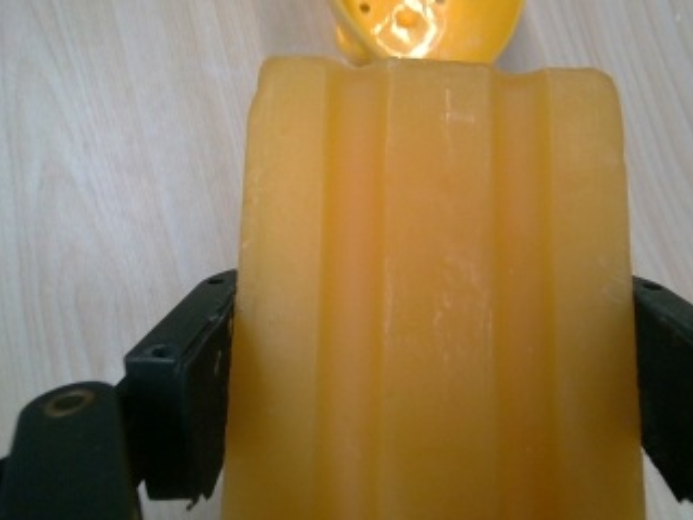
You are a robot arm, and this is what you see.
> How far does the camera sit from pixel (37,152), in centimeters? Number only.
19.6
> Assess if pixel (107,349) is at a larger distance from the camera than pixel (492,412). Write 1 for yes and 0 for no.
1
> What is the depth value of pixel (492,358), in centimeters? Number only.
7.5
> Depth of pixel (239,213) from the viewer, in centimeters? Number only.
19.9
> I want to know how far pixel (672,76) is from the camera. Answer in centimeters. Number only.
22.3
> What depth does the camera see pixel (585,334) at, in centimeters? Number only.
7.5
